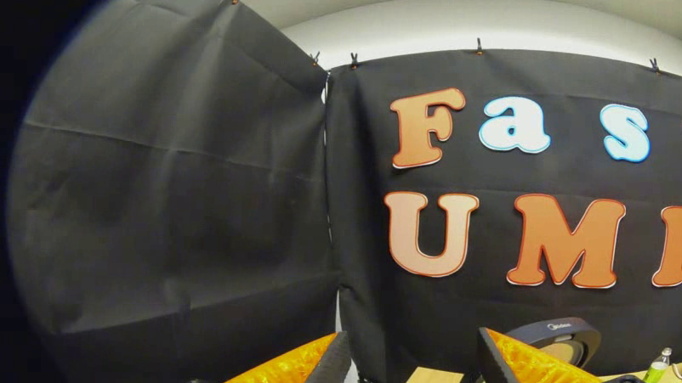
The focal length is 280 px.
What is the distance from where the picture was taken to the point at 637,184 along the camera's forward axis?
44.2cm

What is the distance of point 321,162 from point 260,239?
0.489 m

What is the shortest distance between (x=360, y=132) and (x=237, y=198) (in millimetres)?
642

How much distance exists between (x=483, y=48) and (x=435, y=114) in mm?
423

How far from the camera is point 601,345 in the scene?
0.404 m

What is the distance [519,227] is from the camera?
0.677 meters

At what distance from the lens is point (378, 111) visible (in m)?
1.068

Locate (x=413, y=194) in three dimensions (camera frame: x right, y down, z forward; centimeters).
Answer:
(25.3, 0.9, 92.5)

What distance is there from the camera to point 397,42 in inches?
44.89

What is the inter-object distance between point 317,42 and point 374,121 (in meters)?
0.869

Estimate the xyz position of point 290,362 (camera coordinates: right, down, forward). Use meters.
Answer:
(-0.031, 0.092, 0.108)

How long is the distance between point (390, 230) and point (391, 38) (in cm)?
107.3

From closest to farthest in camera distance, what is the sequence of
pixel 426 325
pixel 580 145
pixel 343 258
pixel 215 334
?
pixel 215 334
pixel 580 145
pixel 426 325
pixel 343 258

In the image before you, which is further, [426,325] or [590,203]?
[426,325]

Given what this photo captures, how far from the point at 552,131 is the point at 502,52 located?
1.433 feet

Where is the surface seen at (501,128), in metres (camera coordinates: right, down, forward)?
(0.511, -0.253, 0.761)

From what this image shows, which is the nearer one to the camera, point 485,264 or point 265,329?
point 265,329

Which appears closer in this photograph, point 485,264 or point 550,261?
point 550,261

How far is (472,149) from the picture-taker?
0.816 m

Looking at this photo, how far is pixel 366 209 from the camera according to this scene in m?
1.075

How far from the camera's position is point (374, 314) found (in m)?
1.039

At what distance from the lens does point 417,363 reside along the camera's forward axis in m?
0.889

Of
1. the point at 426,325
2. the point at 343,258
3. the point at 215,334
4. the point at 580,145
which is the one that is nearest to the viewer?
the point at 215,334
